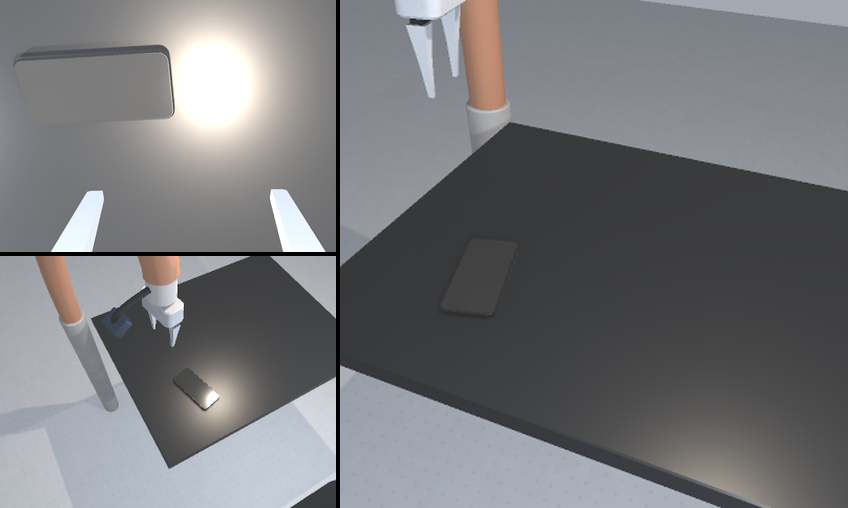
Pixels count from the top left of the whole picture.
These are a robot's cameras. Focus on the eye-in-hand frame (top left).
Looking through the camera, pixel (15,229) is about 487 mm away.
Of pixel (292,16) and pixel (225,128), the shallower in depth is pixel (292,16).
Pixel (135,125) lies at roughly 401 mm from the camera.
